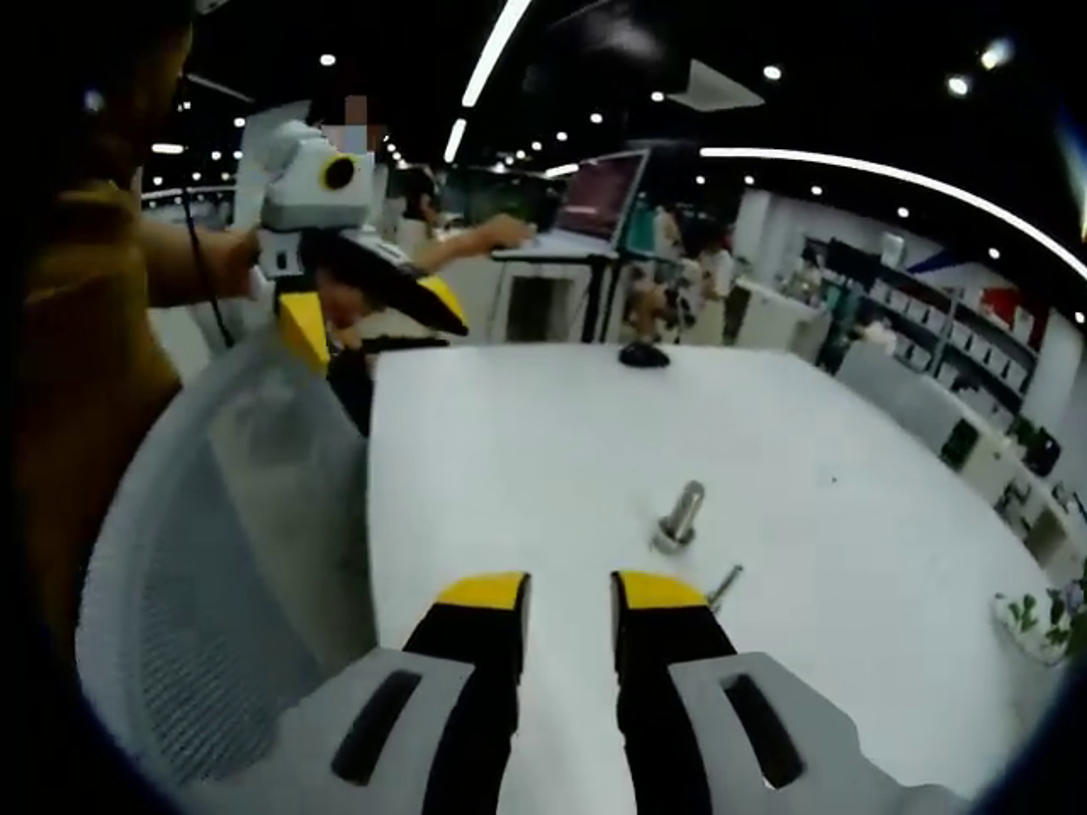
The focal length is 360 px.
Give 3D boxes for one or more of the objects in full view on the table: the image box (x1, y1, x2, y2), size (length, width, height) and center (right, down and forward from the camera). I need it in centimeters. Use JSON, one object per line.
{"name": "silver metal bolt", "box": [654, 481, 705, 552], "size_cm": [3.8, 1.7, 6.4], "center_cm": [11.9, 9.7, 28.1]}

